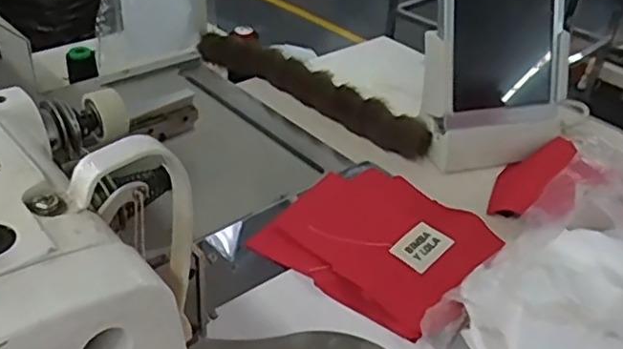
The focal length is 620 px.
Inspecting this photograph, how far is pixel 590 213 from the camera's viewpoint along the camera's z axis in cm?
46.0

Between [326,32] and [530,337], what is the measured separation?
2.488 m

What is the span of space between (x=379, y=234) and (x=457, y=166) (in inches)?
6.70

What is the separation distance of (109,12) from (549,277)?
74.7 cm

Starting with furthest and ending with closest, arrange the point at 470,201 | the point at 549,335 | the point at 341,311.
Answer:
the point at 470,201 → the point at 341,311 → the point at 549,335

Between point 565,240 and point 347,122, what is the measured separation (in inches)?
11.79

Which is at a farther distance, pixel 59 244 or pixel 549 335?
pixel 549 335

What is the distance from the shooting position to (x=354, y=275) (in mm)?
506

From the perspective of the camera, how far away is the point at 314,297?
0.491m

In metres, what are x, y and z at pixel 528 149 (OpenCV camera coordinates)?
(0.240, -0.028, 0.693)

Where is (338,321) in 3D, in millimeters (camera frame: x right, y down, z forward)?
(21, 112, 476)

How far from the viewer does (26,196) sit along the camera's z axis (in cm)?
17.2

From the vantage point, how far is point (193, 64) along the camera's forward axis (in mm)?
825

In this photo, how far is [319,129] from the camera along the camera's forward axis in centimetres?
73.7

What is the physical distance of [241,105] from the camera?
2.421 feet

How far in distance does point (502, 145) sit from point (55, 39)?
118.3cm

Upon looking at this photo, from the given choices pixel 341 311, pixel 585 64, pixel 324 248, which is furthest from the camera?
pixel 585 64

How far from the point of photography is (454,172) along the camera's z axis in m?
0.672

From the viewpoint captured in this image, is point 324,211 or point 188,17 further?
point 188,17

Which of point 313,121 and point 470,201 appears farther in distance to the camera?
point 313,121

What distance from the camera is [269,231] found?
1.781 ft

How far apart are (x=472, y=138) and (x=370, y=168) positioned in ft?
0.392

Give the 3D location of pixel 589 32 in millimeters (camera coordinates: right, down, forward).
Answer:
(1034, -529, 2340)
